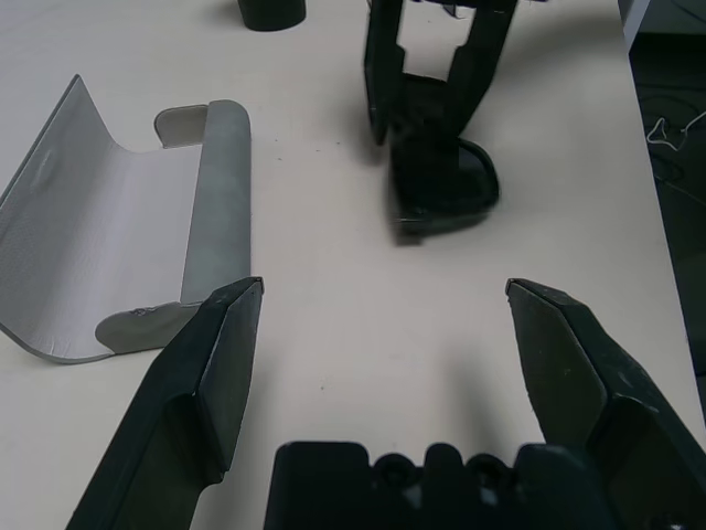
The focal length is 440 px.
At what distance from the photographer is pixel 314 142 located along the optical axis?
0.868 ft

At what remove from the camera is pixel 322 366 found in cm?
16.4

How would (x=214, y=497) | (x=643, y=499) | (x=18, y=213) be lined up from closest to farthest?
(x=643, y=499) → (x=214, y=497) → (x=18, y=213)

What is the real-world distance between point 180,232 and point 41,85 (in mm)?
251

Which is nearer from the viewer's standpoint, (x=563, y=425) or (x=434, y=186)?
(x=563, y=425)

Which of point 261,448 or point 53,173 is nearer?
point 261,448

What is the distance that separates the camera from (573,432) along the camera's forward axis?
0.282 feet

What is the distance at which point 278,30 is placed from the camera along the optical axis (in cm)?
38.8

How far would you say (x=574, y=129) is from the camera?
0.249 meters

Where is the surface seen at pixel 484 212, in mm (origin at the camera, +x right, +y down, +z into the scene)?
(62, -25, 207)

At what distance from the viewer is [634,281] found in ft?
0.575

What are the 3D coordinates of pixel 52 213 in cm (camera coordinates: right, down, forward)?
(-13.6, -2.3, 19.2)

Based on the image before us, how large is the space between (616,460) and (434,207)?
0.449ft

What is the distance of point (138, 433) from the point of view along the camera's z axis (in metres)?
0.070

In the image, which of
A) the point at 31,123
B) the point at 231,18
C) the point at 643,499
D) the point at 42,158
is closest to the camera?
the point at 643,499

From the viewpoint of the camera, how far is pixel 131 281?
0.659 feet

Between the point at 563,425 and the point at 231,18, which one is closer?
the point at 563,425

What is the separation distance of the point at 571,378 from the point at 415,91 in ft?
0.671

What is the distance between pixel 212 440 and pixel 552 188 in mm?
200

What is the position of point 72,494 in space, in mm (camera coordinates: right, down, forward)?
(-93, 76, 140)

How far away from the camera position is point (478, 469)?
0.063m

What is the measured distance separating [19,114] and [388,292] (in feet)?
1.071

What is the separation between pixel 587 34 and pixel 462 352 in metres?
0.303
